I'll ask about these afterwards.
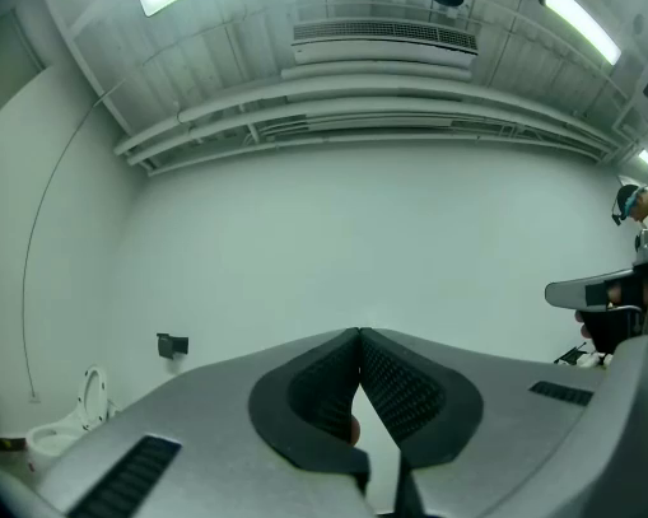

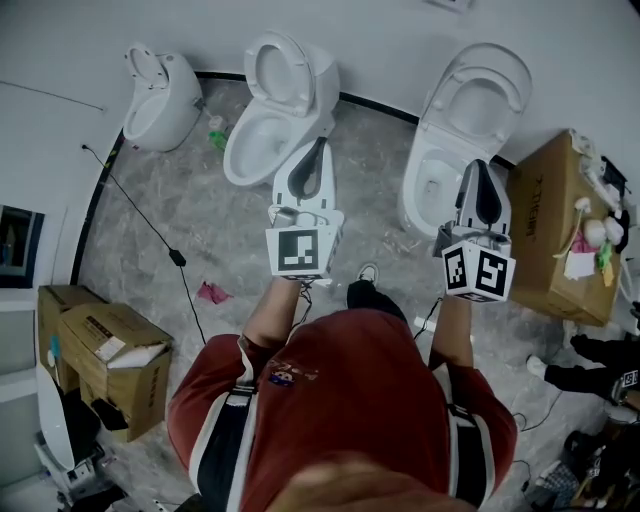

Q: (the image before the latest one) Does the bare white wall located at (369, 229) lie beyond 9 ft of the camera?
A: no
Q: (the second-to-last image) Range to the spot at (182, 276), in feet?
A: 4.3 ft
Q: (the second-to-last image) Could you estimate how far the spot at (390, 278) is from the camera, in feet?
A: 3.4 ft
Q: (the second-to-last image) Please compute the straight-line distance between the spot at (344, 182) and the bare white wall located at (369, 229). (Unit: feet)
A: 1.4 ft
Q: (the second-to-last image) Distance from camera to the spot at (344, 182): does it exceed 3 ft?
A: yes
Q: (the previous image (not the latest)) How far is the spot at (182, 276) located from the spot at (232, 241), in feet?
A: 1.6 ft
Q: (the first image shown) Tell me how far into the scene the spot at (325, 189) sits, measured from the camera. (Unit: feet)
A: 4.4 ft
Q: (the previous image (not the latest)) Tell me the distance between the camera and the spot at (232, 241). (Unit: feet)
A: 4.4 ft
